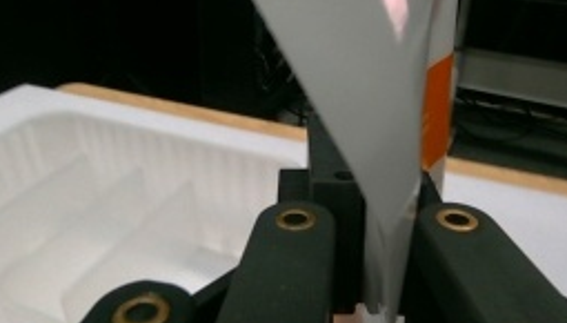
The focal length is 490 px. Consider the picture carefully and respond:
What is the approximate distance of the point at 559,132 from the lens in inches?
74.25

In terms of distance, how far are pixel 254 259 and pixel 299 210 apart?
14 millimetres

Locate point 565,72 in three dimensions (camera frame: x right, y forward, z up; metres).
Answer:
(0.908, 1.488, 0.285)

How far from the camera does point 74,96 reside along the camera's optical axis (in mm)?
632

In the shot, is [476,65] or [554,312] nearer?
[554,312]

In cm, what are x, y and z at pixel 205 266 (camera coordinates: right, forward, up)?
(-5.8, 37.5, -7.8)

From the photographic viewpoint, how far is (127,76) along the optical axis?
1660 mm

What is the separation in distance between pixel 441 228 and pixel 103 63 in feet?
5.314

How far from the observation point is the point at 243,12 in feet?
5.449

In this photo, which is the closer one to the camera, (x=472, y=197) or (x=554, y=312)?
(x=554, y=312)

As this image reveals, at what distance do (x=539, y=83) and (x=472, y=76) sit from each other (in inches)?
8.37

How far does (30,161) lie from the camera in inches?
15.22

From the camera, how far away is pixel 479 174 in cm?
46.9

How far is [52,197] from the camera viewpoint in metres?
0.379

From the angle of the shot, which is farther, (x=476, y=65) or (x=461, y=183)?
(x=476, y=65)

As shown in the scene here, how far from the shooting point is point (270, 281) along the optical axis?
62mm

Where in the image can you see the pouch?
[385,81]

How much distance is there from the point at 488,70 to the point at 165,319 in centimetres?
172.5
